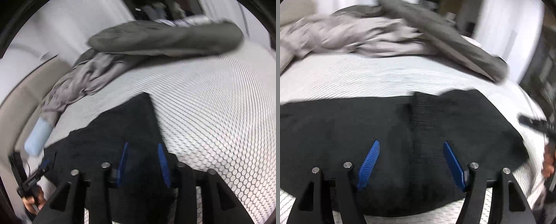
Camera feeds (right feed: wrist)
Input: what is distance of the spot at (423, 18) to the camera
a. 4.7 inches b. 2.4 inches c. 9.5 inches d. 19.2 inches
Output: d
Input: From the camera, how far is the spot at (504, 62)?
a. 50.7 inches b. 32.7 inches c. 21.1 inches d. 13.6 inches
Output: c
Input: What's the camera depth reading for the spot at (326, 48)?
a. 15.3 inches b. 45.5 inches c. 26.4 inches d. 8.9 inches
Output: a
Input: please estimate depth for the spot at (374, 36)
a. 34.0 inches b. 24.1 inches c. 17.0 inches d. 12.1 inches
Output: c
